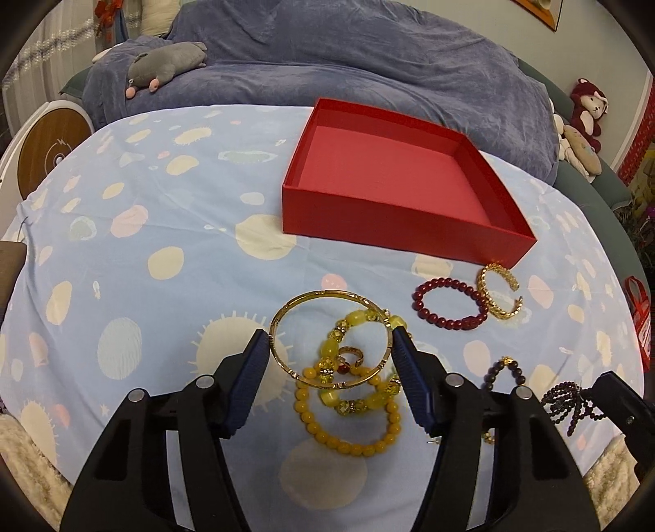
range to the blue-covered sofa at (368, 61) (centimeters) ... 86.5
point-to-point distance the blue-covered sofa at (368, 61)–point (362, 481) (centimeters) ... 131.6
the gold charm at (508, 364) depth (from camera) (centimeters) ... 15.7
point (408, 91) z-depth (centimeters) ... 75.6
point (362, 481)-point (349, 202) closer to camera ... point (362, 481)
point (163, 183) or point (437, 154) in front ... point (163, 183)
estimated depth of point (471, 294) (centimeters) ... 19.5
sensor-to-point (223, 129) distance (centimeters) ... 32.0
